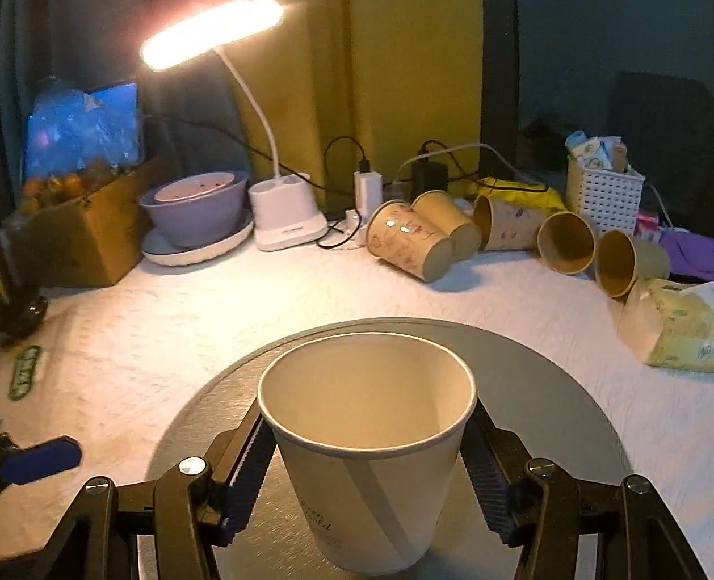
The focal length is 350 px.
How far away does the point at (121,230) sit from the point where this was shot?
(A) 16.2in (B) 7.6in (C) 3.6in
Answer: A
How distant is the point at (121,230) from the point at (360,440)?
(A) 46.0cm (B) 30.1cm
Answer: A
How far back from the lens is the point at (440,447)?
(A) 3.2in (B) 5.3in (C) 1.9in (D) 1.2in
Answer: A
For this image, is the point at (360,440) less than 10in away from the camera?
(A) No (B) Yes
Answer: B
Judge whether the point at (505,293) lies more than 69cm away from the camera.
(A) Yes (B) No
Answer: B
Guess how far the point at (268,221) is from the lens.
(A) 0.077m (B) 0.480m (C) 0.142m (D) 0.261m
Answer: B
